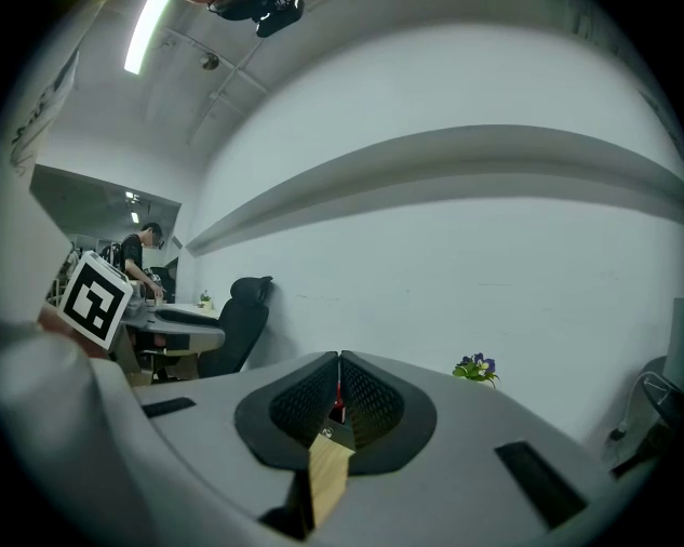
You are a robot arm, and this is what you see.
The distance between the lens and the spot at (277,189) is 70.7 cm.
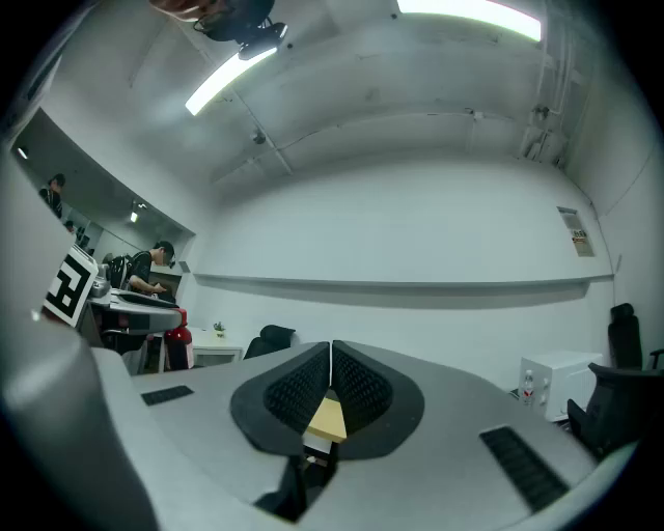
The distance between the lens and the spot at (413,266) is 101.2 cm.
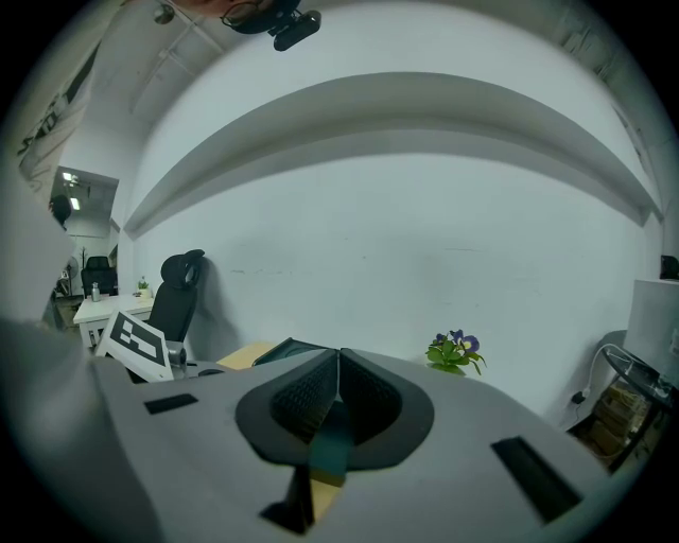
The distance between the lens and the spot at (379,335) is 41.1 cm.
